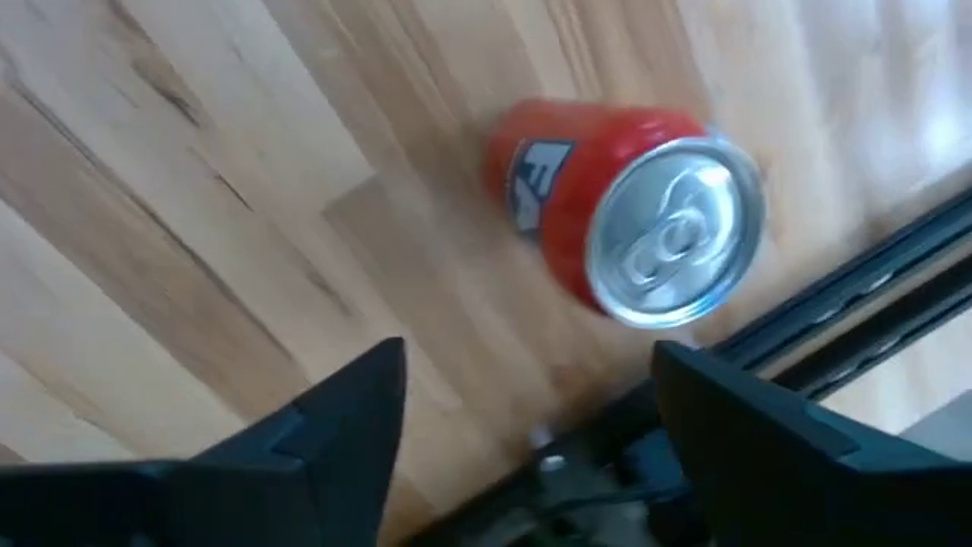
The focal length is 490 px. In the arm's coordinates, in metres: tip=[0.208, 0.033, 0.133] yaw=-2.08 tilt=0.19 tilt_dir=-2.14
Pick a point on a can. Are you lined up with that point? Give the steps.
Can: pixel (626, 189)
Going straight down, the gripper lands at: (459, 206)
Gap right in the picture ≈ 0.029 m
Gap up in the picture ≈ 0.031 m
Picture right, in the arm's axes = (cos(yaw), sin(yaw)) = (cos(-2.08), sin(-2.08)) = (-0.487, -0.873)
Picture up, in the arm's axes = (-sin(yaw), cos(yaw)) = (0.873, -0.487)
Move = gap right · picture right + gap up · picture up = 0.029 · (-0.487, -0.873) + 0.031 · (0.873, -0.487) = (0.013, -0.040) m
Target = tip + move = (0.208, 0.033) + (0.013, -0.040) = (0.221, -0.007) m
Distance to move = √(0.013² + (-0.040)²) = 0.042 m
Lined up (within 0.02 m)? 0.042 ≥ 0.02, so no
